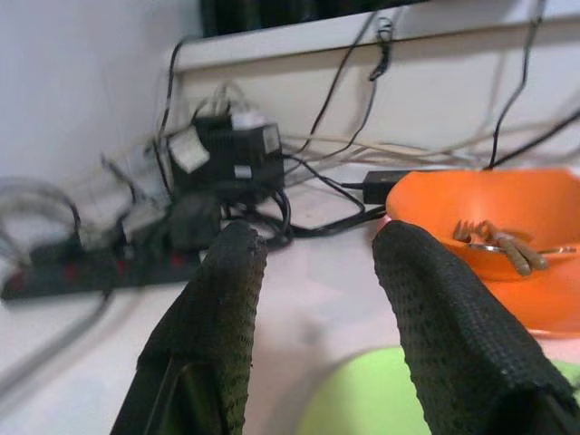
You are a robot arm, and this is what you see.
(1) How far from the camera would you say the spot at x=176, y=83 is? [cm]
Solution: 64.6
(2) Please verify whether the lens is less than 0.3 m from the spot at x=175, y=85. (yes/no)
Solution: No
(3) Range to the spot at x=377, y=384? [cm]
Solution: 21.8
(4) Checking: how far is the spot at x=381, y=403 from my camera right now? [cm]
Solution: 20.9
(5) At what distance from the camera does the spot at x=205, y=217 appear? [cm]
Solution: 35.4
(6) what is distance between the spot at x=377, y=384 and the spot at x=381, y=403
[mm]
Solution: 11
